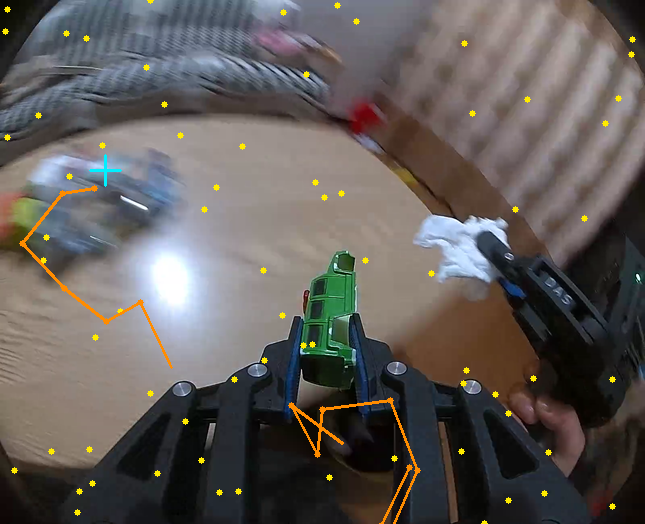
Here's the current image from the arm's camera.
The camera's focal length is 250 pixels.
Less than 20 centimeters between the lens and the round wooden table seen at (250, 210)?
No.

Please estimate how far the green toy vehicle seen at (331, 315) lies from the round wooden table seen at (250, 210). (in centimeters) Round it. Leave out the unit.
23

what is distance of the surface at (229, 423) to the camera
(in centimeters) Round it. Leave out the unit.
5

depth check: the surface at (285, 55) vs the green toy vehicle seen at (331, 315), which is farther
surface at (285, 55)

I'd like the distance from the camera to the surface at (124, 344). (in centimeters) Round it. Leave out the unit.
15

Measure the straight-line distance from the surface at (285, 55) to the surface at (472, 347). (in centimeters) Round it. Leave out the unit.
160

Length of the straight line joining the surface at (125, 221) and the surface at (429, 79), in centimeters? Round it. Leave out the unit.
219

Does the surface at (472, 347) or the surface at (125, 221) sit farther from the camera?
surface at (472, 347)

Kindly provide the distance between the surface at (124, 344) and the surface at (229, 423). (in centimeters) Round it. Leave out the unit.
17

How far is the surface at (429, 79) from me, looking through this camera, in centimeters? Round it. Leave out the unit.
147

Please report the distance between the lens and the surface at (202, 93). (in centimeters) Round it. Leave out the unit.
61

